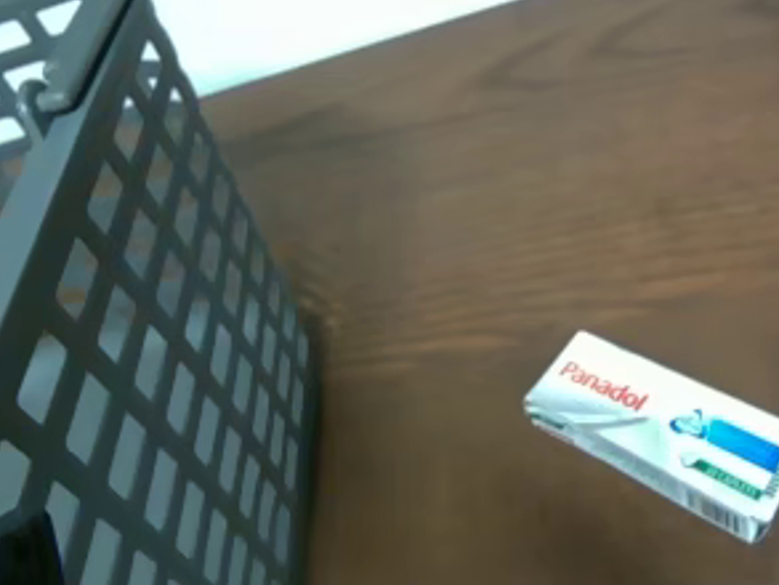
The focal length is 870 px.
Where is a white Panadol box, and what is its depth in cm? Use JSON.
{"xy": [666, 426], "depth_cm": 39.2}
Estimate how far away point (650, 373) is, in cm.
41.3
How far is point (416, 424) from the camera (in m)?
0.469
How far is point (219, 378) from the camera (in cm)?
35.1
